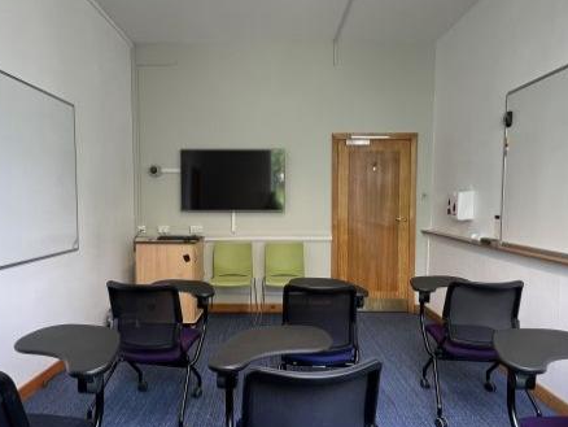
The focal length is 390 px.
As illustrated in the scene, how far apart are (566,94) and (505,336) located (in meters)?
1.82

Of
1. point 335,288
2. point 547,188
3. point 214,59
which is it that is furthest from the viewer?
point 214,59

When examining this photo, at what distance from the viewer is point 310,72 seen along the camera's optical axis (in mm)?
4652

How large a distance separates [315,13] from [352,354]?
328 cm

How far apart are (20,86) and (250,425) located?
259 centimetres

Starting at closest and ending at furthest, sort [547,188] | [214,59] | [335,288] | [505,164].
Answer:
[335,288] → [547,188] → [505,164] → [214,59]

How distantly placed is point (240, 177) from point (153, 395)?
2.61m

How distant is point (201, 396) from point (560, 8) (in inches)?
139

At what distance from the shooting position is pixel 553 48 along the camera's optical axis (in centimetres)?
276

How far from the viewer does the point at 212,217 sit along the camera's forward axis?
183 inches

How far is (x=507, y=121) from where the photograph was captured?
10.5 feet

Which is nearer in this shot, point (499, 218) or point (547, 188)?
point (547, 188)

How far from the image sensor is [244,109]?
462 cm

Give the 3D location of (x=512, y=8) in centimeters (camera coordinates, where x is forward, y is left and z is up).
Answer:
(323, -182, 163)

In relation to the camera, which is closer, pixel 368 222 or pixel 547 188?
pixel 547 188

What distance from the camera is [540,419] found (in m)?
1.63

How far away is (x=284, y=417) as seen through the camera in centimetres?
117

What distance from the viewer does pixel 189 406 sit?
2476mm

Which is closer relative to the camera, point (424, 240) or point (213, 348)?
point (213, 348)

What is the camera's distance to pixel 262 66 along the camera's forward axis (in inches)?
181

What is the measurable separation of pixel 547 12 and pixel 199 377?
137 inches

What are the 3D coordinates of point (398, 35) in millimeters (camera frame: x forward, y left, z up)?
(4532, -1290, 2011)

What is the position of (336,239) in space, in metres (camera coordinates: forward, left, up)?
(4.72, -0.62, -0.32)
